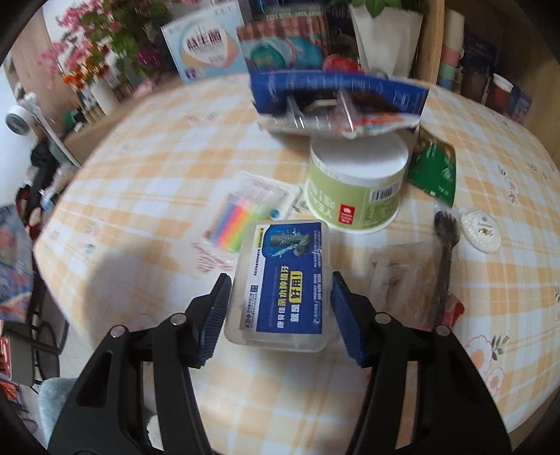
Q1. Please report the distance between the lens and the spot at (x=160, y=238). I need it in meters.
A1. 0.19 meters

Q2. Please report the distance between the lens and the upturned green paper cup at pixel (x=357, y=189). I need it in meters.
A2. 0.13 meters

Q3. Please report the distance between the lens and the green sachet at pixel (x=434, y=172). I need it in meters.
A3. 0.17 meters

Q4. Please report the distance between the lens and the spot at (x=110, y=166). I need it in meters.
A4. 0.30 meters

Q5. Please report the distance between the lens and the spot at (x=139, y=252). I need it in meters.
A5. 0.18 meters

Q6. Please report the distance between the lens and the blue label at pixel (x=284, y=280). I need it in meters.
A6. 0.11 meters

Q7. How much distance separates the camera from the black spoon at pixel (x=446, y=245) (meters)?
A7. 0.13 meters

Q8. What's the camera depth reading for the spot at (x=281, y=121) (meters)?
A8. 0.16 meters

